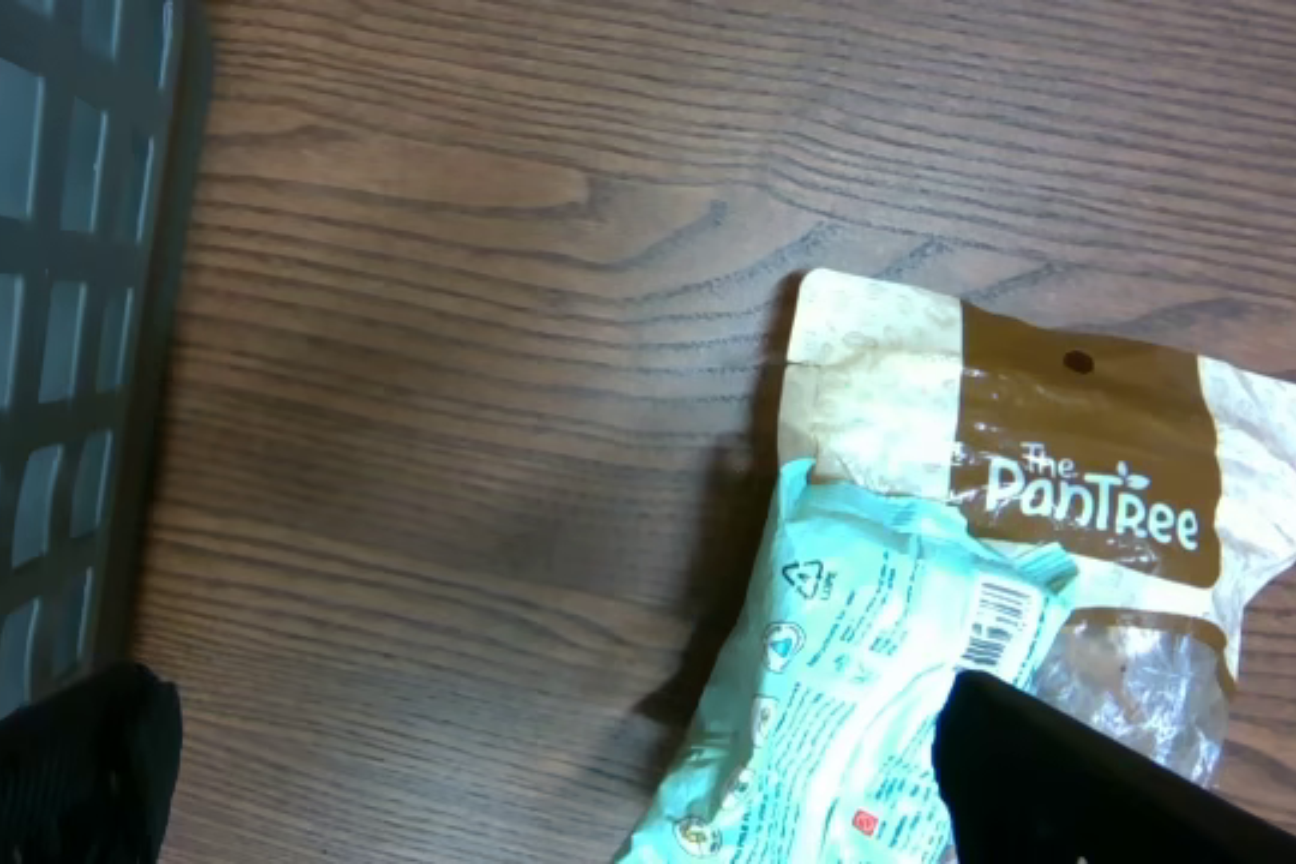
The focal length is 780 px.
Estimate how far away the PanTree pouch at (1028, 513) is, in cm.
20.0
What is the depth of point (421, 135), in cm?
22.7
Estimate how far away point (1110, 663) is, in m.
0.198
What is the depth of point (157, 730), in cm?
9.7
